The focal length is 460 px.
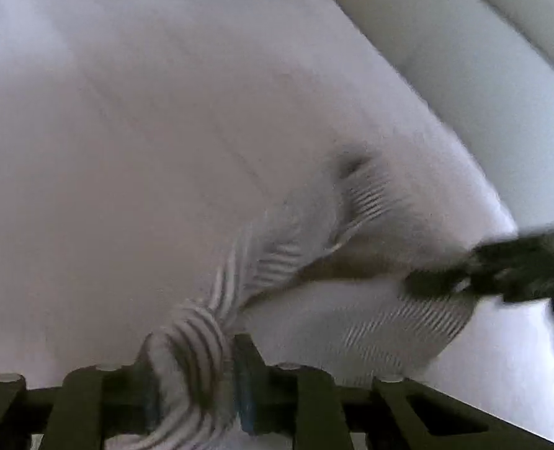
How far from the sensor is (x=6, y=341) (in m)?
0.217

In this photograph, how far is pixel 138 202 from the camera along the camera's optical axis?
33.0cm

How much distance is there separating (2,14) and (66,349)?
1.150 feet

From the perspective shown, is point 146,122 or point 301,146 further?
point 301,146

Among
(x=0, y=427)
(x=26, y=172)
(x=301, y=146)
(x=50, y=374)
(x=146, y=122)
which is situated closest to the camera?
(x=0, y=427)

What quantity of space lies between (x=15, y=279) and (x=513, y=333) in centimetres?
52.6

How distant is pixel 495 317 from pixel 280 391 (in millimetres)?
479

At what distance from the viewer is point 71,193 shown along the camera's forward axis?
0.981 ft

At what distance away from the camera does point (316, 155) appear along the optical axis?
506 mm

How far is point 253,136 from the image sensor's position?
46.1 centimetres

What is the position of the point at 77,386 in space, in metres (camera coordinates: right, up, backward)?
(-0.038, -0.032, -0.080)

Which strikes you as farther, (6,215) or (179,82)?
(179,82)

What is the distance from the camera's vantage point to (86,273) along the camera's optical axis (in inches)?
10.73

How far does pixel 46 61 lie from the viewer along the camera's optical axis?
0.364 meters

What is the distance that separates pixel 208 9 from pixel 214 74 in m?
0.170

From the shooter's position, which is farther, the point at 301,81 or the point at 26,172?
the point at 301,81

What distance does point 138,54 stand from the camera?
44.3cm

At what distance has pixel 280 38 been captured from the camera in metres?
0.668

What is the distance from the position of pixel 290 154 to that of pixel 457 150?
44.3cm

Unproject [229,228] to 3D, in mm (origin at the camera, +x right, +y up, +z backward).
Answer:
(-38, -3, -367)

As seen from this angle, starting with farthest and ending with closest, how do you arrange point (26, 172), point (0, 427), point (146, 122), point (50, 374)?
point (146, 122) → point (26, 172) → point (50, 374) → point (0, 427)

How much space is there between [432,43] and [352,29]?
0.596ft

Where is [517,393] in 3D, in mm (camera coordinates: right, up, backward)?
(273, -179, -435)
